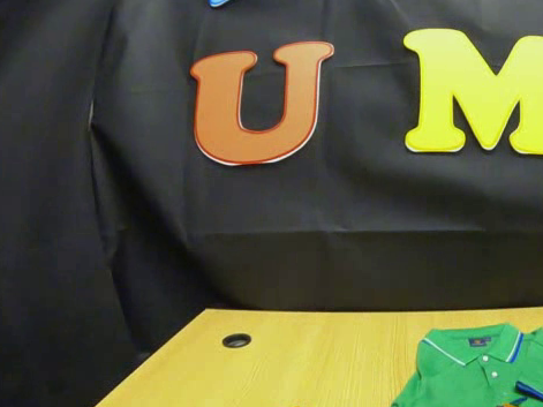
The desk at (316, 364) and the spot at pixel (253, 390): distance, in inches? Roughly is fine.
approx 4 in

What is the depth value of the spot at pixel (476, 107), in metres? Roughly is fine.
0.59 m, roughly.

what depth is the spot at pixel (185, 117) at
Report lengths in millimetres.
The camera is 797 mm from the spot at pixel (185, 117).

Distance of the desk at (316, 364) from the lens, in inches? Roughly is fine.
Somewhere near 19 in.

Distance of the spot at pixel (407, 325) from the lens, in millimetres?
Estimated at 564 mm.

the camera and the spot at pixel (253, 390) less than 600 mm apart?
yes

